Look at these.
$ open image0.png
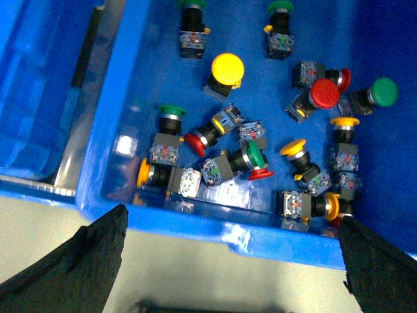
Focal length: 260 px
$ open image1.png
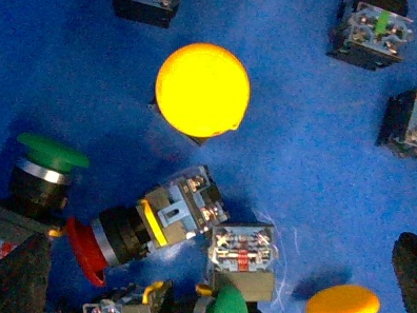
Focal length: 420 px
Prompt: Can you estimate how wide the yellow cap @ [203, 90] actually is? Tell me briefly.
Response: Probably around 0.036 metres.

